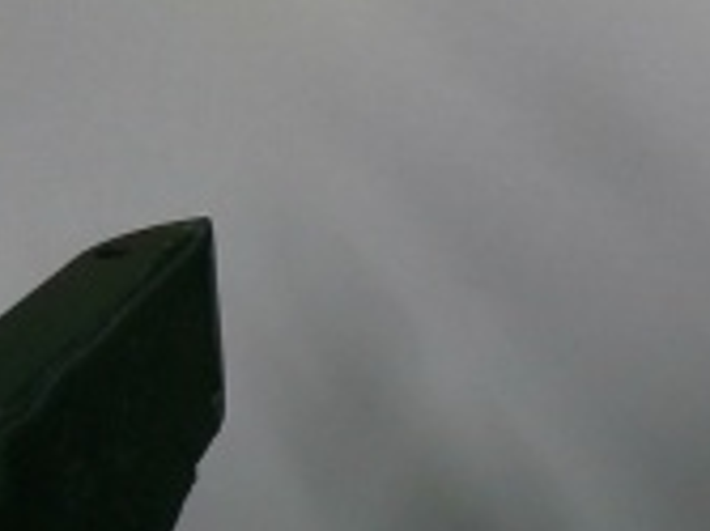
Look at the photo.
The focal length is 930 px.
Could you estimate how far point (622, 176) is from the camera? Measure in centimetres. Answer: Around 14.0 centimetres.
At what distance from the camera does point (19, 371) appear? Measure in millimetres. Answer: Around 68 millimetres.
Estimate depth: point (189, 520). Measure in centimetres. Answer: Around 13.1 centimetres.
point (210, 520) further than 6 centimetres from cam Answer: Yes.
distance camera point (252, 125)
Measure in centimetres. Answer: Around 15.6 centimetres.
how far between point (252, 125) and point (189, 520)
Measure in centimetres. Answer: Around 6.2 centimetres.
